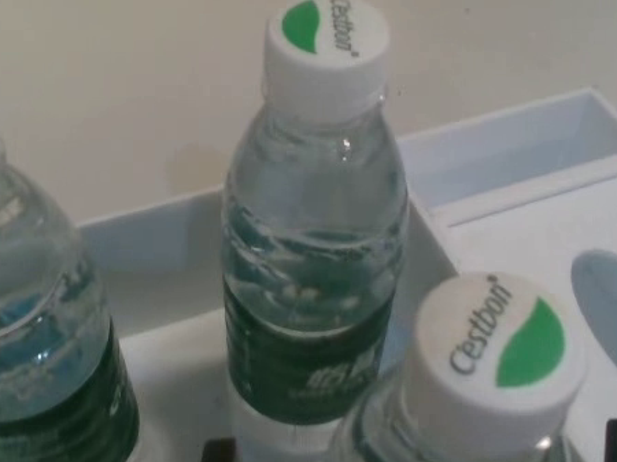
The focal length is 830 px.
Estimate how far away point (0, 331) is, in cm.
21.4
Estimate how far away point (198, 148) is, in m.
0.446
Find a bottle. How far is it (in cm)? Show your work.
Pixel: (314, 213)
Edges: (222, 225), (405, 225)
Span in the image = 405 - 222 = 183 px
True span ≈ 5.5 cm
Distance from the camera = focal length * true span / span in the image = 830 * 5.5 / 183 = 24.9 cm
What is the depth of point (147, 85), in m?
0.476
